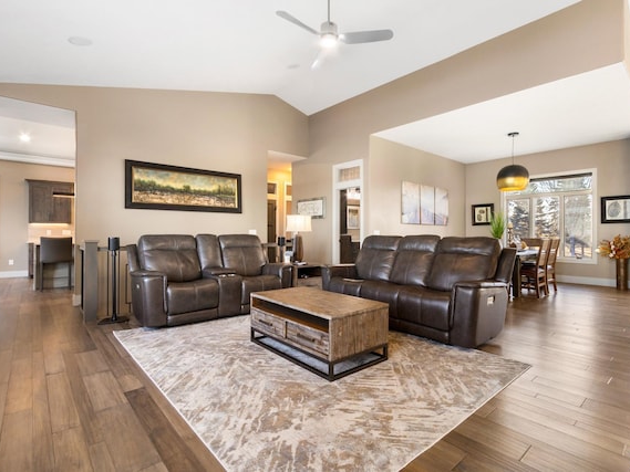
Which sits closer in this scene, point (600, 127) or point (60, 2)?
point (60, 2)

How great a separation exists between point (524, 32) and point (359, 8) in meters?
2.14

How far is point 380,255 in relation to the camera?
4.32 meters

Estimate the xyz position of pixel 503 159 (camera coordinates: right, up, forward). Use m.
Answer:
(4.48, 1.82, 7.82)

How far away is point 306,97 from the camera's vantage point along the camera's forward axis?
653cm

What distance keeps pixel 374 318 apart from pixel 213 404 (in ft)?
4.19

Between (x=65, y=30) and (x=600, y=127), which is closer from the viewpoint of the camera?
(x=65, y=30)

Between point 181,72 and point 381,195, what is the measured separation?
3.79 m

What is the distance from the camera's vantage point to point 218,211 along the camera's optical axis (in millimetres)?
5869

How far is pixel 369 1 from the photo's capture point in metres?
3.81

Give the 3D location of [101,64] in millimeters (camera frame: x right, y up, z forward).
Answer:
(-2628, 2117, 4239)

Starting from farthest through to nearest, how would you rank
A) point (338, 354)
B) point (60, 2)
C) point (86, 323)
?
point (86, 323) > point (60, 2) > point (338, 354)

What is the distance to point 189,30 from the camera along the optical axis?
3855 millimetres

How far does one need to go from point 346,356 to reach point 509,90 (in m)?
4.07

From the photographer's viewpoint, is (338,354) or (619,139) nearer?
(338,354)

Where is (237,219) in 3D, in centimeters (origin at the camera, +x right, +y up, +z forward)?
(-139, 30, 611)

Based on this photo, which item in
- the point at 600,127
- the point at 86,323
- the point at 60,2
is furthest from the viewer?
the point at 600,127

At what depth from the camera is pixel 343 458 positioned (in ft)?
5.07

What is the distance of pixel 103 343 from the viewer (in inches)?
131

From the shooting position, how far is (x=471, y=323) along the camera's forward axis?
2853mm

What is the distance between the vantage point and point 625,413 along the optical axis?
1880mm

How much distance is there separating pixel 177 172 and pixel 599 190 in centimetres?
792

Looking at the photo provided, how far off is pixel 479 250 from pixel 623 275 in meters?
4.80
